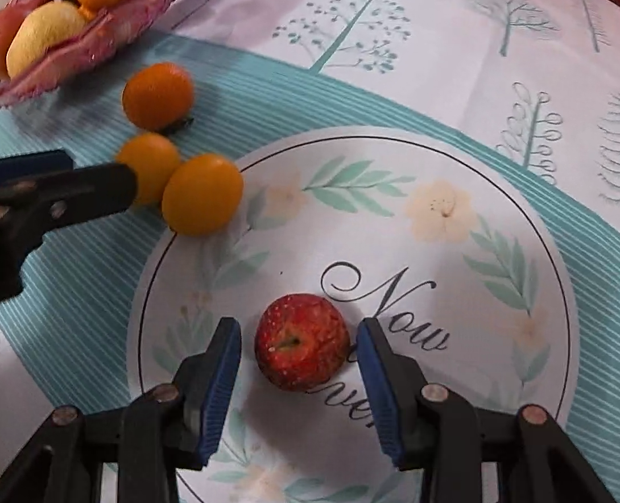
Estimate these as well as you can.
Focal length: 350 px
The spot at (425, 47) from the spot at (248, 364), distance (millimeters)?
204 millimeters
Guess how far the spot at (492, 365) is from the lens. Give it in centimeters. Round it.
12 centimeters
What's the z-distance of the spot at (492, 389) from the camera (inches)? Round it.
5 inches
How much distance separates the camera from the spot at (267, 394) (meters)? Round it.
0.13 meters
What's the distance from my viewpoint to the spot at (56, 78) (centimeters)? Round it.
14 centimeters
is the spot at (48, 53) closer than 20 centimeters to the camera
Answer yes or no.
yes
